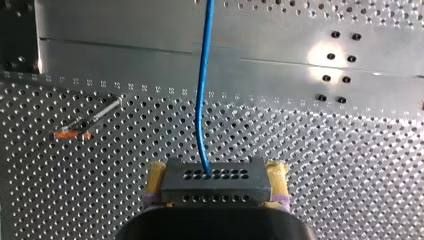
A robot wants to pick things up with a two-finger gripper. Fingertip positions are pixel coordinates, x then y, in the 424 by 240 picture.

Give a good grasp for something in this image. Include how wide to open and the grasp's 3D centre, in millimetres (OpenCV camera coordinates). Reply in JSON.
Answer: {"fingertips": [[80, 114], [83, 140]], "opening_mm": 29, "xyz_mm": [-142, -1, 327]}

